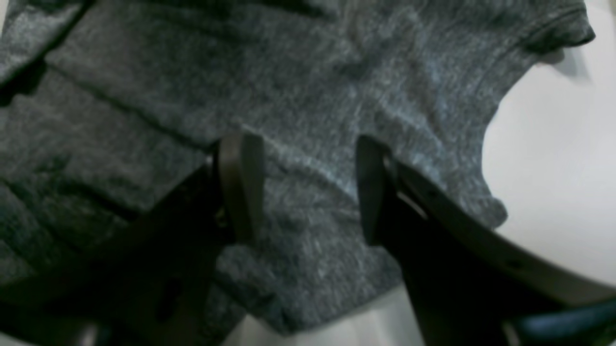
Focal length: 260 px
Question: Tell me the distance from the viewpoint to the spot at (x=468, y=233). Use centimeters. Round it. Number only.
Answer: 6

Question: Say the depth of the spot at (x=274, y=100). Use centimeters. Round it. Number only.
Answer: 16

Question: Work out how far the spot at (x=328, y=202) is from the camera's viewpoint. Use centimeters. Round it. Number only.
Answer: 15

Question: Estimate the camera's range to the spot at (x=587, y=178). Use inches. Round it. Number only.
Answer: 7

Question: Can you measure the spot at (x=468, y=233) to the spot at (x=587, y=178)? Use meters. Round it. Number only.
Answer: 0.18

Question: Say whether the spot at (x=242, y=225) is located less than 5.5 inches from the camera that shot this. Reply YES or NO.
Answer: YES

